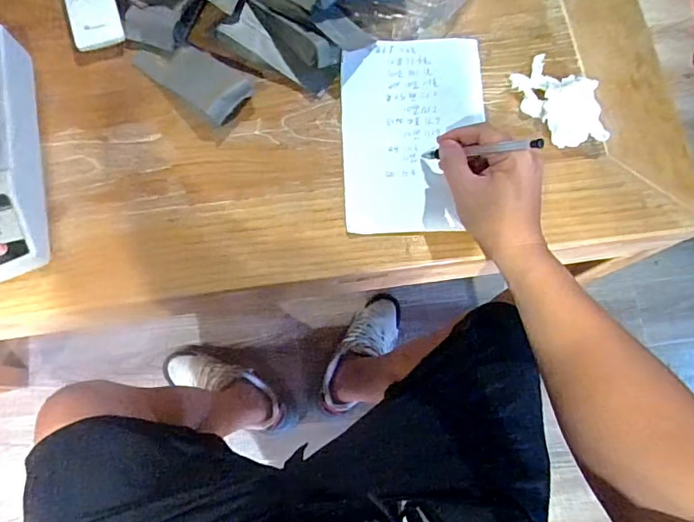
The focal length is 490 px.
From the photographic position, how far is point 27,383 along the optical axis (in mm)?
1140

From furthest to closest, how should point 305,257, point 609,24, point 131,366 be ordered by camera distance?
point 131,366
point 609,24
point 305,257

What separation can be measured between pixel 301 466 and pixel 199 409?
253 millimetres

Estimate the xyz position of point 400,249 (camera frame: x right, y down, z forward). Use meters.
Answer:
(0.053, -0.011, 0.483)

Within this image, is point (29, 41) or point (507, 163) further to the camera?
point (29, 41)

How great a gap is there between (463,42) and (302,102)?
18.4 cm

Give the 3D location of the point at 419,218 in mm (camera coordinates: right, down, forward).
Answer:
(73, -43, 489)

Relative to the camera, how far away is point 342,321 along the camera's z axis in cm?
119.3

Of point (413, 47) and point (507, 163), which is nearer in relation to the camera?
point (507, 163)

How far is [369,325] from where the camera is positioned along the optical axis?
1.14 m

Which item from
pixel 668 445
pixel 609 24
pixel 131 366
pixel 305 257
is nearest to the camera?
pixel 668 445

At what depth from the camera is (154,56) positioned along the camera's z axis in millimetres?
524

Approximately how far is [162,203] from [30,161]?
0.409 ft

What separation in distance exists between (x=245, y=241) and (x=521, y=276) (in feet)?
0.84

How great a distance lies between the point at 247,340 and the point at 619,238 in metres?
0.89

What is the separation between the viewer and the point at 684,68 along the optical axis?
1.51 meters

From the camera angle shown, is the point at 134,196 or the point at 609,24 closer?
the point at 134,196

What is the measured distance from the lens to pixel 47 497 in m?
0.55

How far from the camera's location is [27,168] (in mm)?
457

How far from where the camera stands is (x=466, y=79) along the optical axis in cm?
52.6

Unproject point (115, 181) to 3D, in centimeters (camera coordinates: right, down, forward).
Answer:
(-23.0, -7.8, 48.8)

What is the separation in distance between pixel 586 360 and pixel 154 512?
0.46 meters

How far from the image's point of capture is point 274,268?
1.554ft
